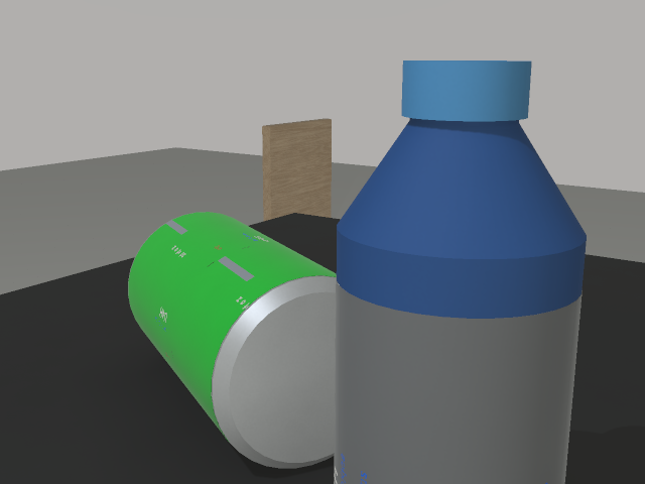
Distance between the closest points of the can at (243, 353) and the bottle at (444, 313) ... 1 inch
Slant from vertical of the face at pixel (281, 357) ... 0 degrees
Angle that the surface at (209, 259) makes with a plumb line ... 61 degrees
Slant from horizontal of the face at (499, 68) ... 90 degrees
